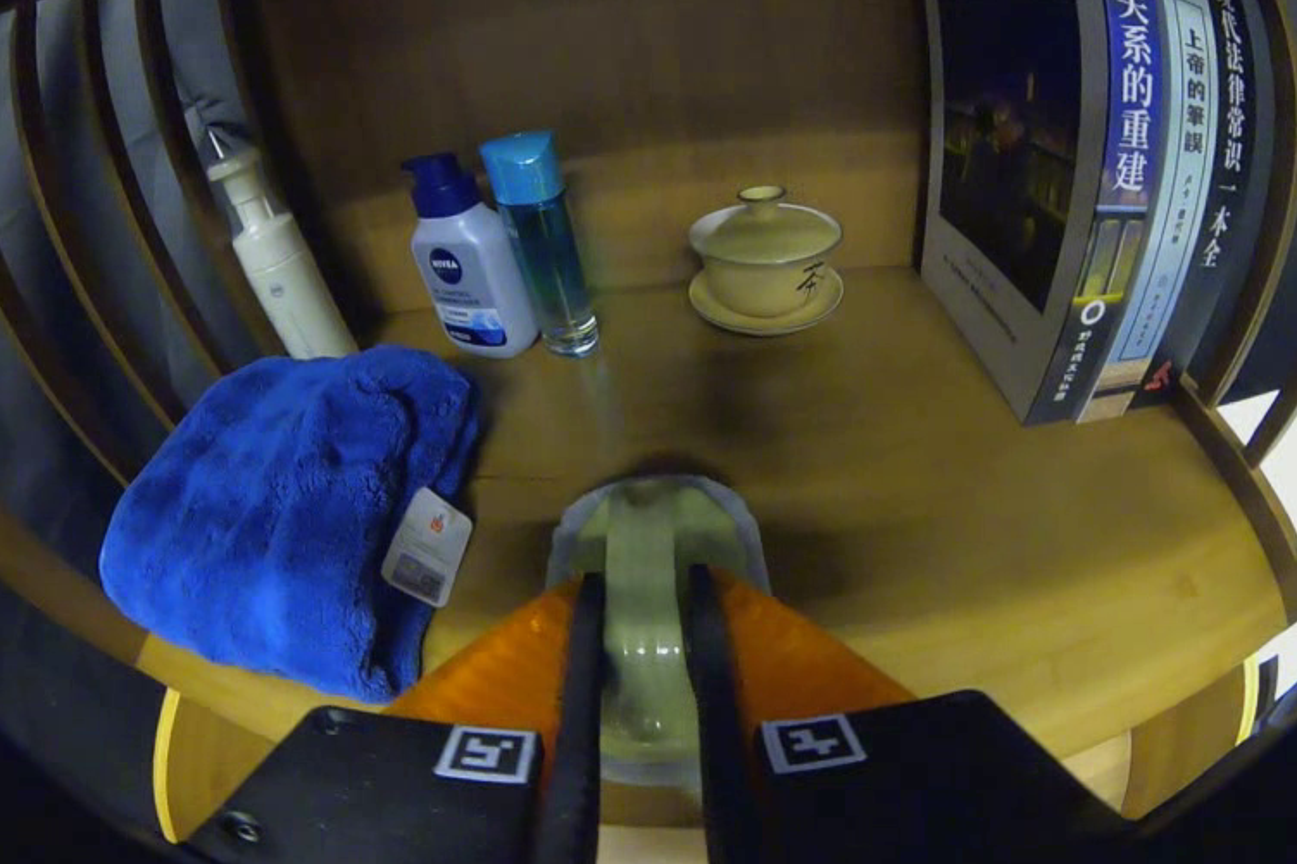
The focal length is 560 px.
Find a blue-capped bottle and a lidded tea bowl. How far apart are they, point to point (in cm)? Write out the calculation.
Blue-capped bottle: at (544, 240), depth ≈ 27.7 cm
Lidded tea bowl: at (764, 259), depth ≈ 27.0 cm
Difference in the image plane ≈ 11.1 cm
Depth difference = 27.7 − 27.0 = 0.7 cm
Distance = √(difference in the image plane² + depth difference²) = √(11.1² + 0.7²) = 11.1 cm
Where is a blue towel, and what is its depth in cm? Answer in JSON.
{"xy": [288, 511], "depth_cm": 15.9}
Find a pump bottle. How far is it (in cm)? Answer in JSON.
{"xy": [275, 252], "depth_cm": 27.7}
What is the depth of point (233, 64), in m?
0.246
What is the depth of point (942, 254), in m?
0.307
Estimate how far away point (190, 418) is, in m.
0.207
